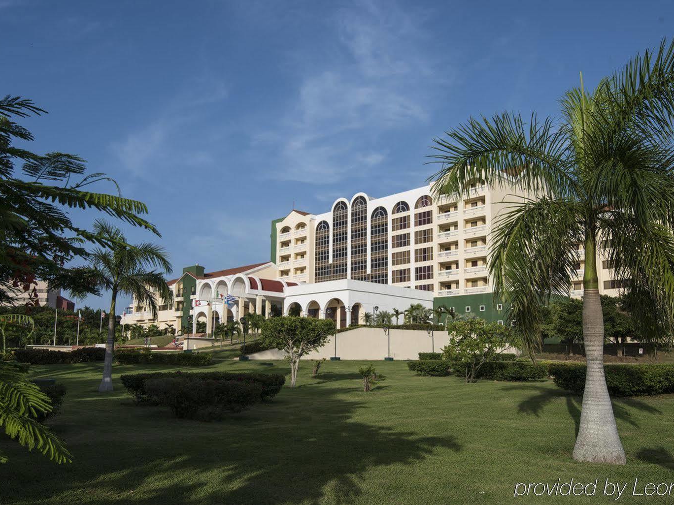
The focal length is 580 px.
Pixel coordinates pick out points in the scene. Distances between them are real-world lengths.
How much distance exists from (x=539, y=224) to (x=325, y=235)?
210ft

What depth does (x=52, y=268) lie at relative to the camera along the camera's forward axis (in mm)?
2965

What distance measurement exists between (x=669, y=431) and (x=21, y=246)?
12.8 meters

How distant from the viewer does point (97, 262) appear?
20058 millimetres

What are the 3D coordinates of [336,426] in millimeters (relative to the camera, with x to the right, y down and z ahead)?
(-19, 3818, 12749)

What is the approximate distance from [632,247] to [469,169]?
2827 mm

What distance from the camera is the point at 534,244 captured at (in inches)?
375

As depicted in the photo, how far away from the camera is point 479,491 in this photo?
24.2 feet

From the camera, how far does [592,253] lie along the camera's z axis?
9702 mm

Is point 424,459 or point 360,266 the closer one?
point 424,459

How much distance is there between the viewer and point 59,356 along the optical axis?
122ft

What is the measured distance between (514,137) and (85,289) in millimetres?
7560

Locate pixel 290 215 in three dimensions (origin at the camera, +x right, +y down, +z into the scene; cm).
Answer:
(-616, -491, 7683)

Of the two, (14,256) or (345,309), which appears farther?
(345,309)

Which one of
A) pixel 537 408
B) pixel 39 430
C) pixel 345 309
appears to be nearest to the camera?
pixel 39 430

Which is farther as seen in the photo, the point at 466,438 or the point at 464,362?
the point at 464,362

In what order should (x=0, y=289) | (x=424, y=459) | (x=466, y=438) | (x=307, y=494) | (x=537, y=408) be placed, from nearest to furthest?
(x=0, y=289) < (x=307, y=494) < (x=424, y=459) < (x=466, y=438) < (x=537, y=408)

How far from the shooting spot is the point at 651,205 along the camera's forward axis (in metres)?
7.96

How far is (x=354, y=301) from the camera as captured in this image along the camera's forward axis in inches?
2155

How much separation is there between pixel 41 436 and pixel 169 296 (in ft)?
71.9

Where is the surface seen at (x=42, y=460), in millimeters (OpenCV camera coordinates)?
(-4346, 3082, 8460)

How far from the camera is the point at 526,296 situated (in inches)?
376

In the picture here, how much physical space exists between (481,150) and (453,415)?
297 inches
